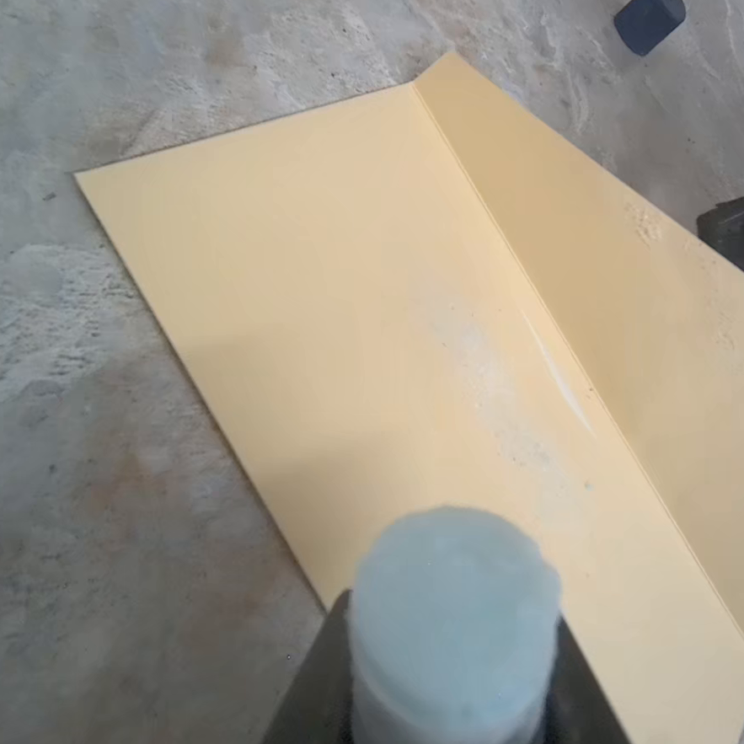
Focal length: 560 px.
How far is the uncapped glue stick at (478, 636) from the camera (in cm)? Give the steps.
Physical size ≈ 2.4 cm
Edge pixels: (347, 636), (557, 636)
Size in the image = 557 - 347 = 210 px
Depth = focal length · physical size / size in the image = 560 · 2.4 / 210 = 6.4 cm
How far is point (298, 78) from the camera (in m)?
0.171
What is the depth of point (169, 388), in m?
0.124
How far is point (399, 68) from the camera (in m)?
0.197
